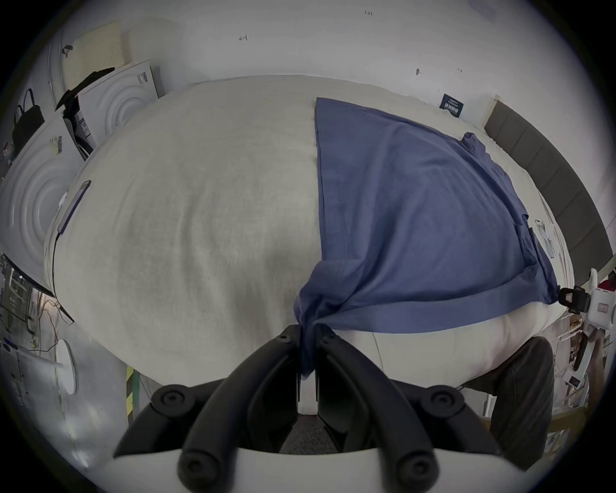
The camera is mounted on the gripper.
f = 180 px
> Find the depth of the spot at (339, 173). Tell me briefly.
The camera is 22.3 cm from the spot at (339, 173).
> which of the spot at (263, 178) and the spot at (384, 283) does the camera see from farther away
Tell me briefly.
The spot at (263, 178) is further.
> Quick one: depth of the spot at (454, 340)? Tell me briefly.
That's 14.1 cm.
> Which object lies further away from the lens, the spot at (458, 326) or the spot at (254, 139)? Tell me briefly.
That's the spot at (254, 139).
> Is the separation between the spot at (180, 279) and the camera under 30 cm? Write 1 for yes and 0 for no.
1
